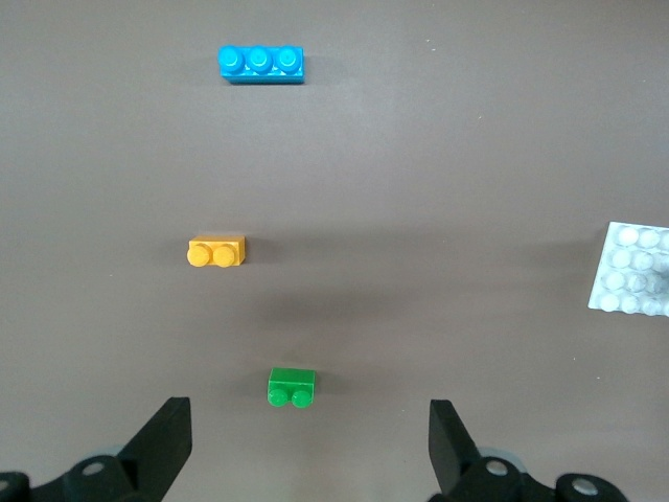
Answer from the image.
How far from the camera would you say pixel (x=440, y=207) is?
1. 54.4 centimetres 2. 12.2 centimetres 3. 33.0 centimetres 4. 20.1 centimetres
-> 1
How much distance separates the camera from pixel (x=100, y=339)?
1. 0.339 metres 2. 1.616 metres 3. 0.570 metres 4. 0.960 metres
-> 3
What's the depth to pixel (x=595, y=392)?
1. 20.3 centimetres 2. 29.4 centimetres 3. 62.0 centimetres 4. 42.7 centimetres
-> 3
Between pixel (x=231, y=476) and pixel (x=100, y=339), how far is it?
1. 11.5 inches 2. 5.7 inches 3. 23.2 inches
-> 1
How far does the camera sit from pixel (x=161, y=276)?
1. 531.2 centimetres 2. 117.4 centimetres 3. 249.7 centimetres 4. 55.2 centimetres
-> 4
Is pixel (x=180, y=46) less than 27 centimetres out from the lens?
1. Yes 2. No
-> 2
